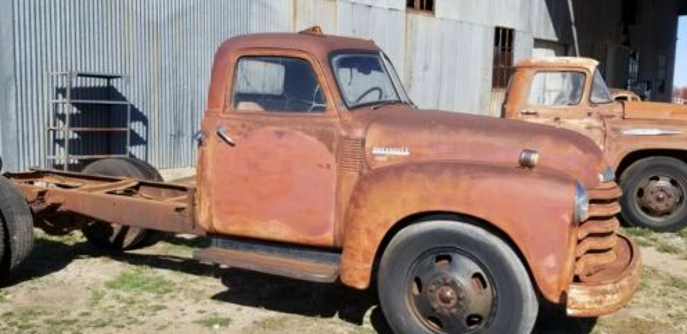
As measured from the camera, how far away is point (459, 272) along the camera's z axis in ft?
13.6

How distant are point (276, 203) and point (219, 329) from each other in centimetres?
91

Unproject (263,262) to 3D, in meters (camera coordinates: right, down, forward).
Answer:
(-0.51, 0.61, 4.76)

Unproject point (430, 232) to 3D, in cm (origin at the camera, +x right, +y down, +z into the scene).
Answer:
(48, 36, 417)

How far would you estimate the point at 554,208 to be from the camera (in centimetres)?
392

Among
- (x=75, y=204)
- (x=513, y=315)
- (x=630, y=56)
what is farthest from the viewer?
(x=630, y=56)

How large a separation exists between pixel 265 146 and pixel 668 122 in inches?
222

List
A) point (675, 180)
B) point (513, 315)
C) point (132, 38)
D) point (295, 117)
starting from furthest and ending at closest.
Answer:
point (132, 38) > point (675, 180) > point (295, 117) > point (513, 315)

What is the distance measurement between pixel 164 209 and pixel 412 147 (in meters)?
1.92

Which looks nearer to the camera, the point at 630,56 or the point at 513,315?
the point at 513,315

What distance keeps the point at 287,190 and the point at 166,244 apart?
2893 mm

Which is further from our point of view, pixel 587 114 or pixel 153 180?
pixel 587 114

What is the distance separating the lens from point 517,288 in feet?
13.1

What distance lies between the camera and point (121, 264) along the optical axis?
644 centimetres

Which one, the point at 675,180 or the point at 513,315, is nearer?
the point at 513,315

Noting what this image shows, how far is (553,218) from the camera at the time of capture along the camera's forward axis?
12.9 ft

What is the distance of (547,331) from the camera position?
4.97 metres

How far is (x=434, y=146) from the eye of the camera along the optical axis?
450 cm

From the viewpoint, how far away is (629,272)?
4294 millimetres

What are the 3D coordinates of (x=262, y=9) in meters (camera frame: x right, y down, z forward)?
(-1.35, -2.62, 12.45)

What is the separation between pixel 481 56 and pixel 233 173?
13334 mm

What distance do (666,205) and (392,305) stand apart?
17.4ft

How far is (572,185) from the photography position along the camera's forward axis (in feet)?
13.0
